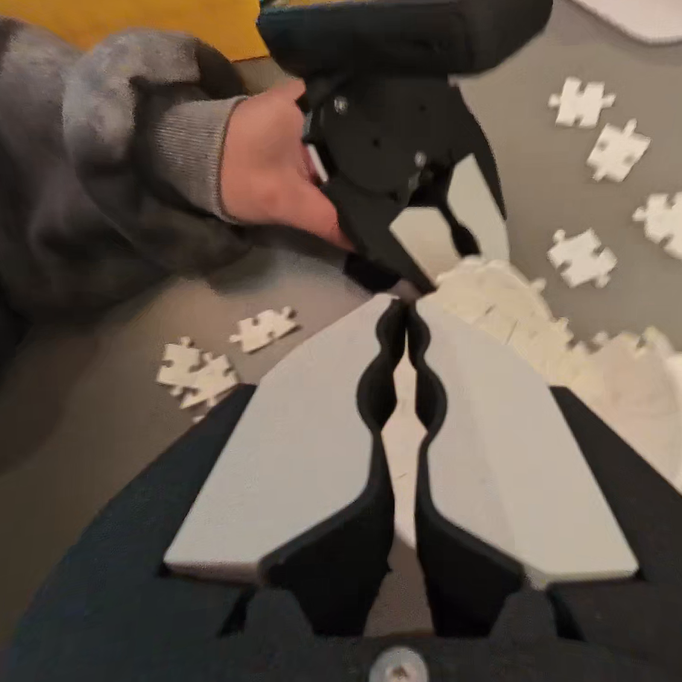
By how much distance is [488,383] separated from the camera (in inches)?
3.63

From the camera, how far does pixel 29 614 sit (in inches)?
2.50

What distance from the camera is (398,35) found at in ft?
0.499

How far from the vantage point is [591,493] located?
69 mm

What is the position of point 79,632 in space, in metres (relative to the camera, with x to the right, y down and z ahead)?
(-0.029, 0.034, 0.061)

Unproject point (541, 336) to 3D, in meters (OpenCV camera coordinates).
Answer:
(0.097, -0.002, 0.220)

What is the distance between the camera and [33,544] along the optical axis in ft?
1.153

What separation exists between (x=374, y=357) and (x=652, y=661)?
0.217ft

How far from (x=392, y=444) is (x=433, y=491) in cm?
18.3

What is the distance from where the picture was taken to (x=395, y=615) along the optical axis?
25.5 centimetres

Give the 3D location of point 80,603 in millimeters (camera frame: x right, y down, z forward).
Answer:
(-31, 32, 63)

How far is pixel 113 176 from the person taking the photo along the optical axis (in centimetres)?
28.7

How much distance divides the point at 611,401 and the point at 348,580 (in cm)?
17.3

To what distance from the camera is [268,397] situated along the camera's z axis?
93 mm

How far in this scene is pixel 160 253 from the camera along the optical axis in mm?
319
